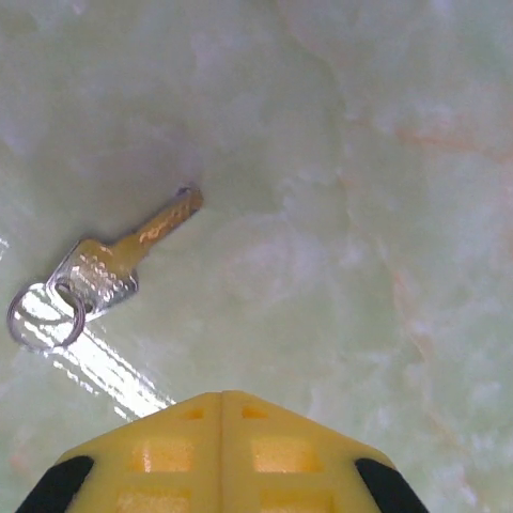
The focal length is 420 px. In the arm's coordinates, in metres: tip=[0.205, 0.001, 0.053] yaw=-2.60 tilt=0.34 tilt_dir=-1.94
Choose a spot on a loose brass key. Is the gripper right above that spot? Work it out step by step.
Loose brass key: pixel (126, 257)
Spot straight below the gripper: (185, 307)
Gap right in the image ≈ -0.018 m
Gap up in the image ≈ 0.019 m
Image right, in the arm's axes = (cos(yaw), sin(yaw)) = (cos(-2.60), sin(-2.60)) = (-0.857, -0.516)
Image up, in the arm's axes = (-sin(yaw), cos(yaw)) = (0.516, -0.857)
Move = gap right × image right + gap up × image up = -0.018 × (-0.857, -0.516) + 0.019 × (0.516, -0.857) = (0.025, -0.007) m
Goal = tip + move = (0.205, 0.001) + (0.025, -0.007) = (0.230, -0.006) m
Distance to move = √(0.025² + (-0.007)²) = 0.026 m
Lined up (within 0.02 m)? 0.026 ≥ 0.02, so no
